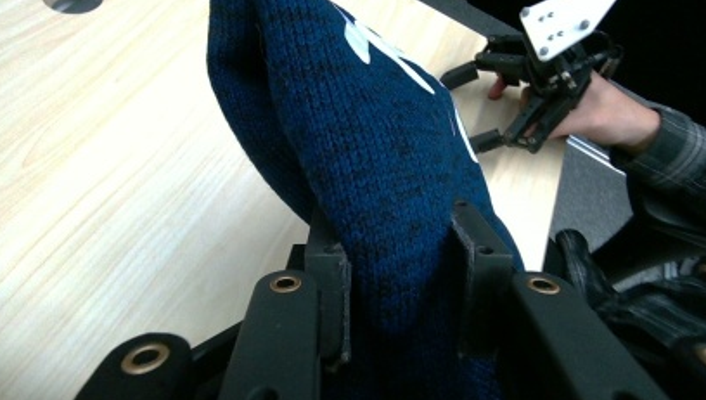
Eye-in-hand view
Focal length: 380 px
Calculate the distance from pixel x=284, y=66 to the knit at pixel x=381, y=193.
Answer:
About 1.4 inches.
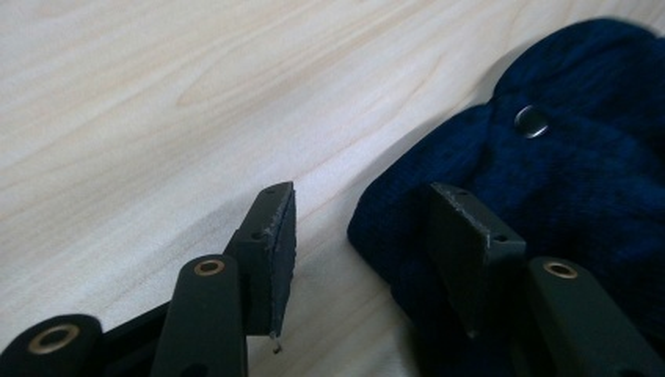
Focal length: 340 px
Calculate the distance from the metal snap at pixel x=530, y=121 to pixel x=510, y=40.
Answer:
About 3.1 inches.
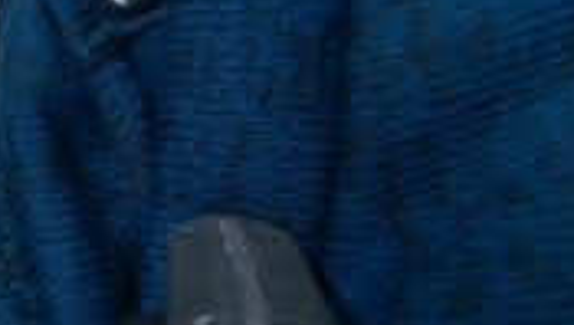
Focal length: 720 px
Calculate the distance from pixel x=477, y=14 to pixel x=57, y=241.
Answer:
About 3.2 inches.
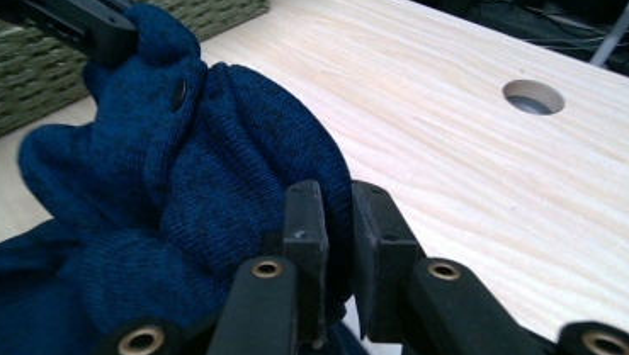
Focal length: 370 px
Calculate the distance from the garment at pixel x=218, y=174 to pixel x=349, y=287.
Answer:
About 1.9 inches.
